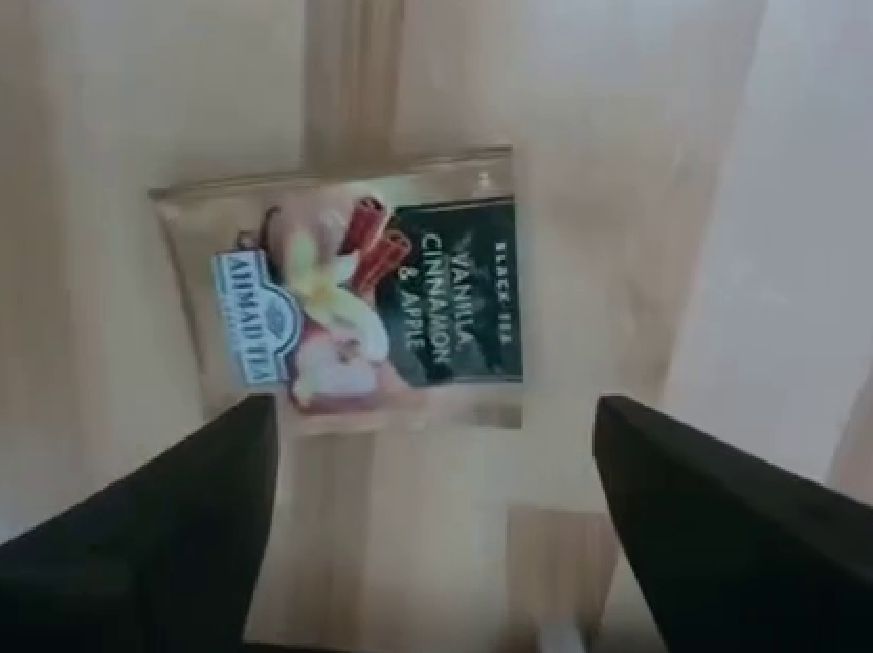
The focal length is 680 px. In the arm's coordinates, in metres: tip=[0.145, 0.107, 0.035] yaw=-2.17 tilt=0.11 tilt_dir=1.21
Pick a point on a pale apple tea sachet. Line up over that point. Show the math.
Pale apple tea sachet: pixel (350, 273)
Where the gripper would land: (441, 313)
Error right in the picture: about -0.020 m
Error up in the picture: about 0.008 m
Picture right, in the arm's axes = (cos(yaw), sin(yaw)) = (cos(-2.17), sin(-2.17)) = (-0.564, -0.826)
Picture up, in the arm's axes = (-sin(yaw), cos(yaw)) = (0.826, -0.564)
Move = error right * picture right + error up * picture up = -0.020 * (-0.564, -0.826) + 0.008 * (0.826, -0.564) = (0.018, 0.012) m
Target = tip + move = (0.145, 0.107) + (0.018, 0.012) = (0.163, 0.119) m
Length of the move = sqrt(0.018^2 + 0.012^2) = 0.022 m
Lined up to begin with (within 0.02 m)? 0.022 >= 0.02, so no
